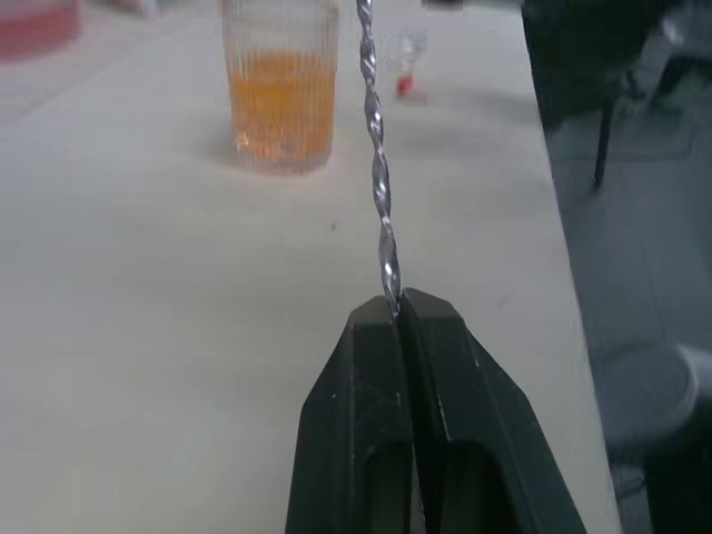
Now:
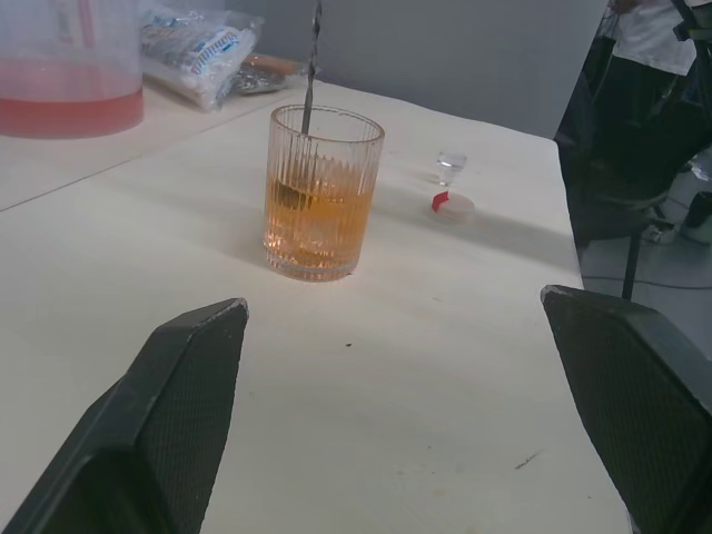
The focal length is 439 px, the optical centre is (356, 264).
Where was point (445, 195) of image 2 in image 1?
[409, 79]
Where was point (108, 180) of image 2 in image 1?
[63, 102]
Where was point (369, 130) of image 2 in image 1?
[324, 11]
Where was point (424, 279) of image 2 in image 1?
[397, 161]
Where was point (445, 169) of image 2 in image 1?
[408, 56]
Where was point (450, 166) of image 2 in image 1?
[412, 51]
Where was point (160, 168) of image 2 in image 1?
[115, 84]
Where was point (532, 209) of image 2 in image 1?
[498, 84]
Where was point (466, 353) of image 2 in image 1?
[442, 220]
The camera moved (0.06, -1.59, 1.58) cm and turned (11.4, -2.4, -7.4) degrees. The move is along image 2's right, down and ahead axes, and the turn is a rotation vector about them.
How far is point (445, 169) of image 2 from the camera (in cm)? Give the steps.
Same point in image 1: (408, 56)
Lens distortion: small
With the camera's turn undone = (408, 56) rotated by (-11.4, 2.4, 7.4) degrees = (442, 163)
Disparity in y = 163 - 169 = -6 px, too small to triangulate
Depth by eye ≈ 45.2 cm
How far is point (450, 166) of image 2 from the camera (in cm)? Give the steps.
Same point in image 1: (412, 51)
Lens distortion: small
With the camera's turn undone = (412, 51) rotated by (-11.4, 2.4, 7.4) degrees = (446, 159)
Disparity in y = 159 - 166 = -7 px, too small to triangulate
Depth by eye ≈ 45.0 cm
